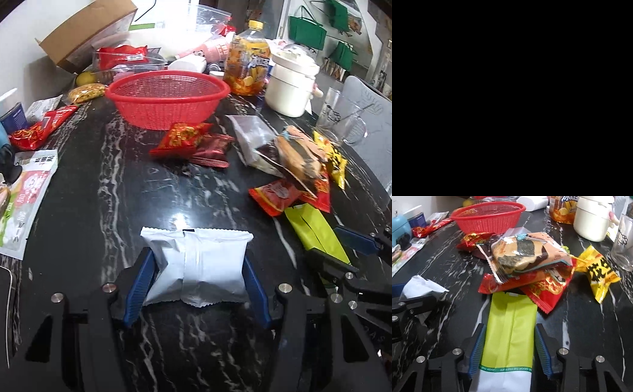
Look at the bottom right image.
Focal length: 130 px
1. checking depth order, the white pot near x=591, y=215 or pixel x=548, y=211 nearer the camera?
The nearer one is the white pot near x=591, y=215.
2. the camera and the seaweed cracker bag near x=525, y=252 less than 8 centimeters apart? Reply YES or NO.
NO
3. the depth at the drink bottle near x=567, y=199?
The drink bottle near x=567, y=199 sits about 26.9 centimeters away.
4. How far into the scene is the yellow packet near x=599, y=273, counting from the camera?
14.6 centimeters, roughly.
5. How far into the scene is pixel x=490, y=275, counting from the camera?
Depth: 16.5 centimeters.
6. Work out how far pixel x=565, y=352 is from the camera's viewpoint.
I'd say 7.4 centimeters.
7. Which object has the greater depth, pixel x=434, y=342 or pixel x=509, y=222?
My answer is pixel x=509, y=222.
